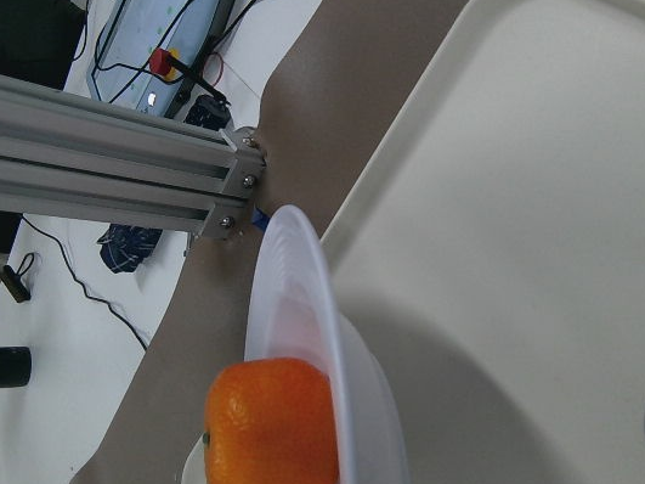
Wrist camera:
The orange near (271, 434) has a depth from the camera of 18.4 centimetres.
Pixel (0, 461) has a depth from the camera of 105.3 centimetres.
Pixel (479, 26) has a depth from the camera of 25.1 centimetres.
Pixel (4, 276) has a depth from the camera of 100.7 centimetres.
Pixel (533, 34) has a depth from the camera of 23.8 centimetres.
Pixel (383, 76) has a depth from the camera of 29.6 centimetres.
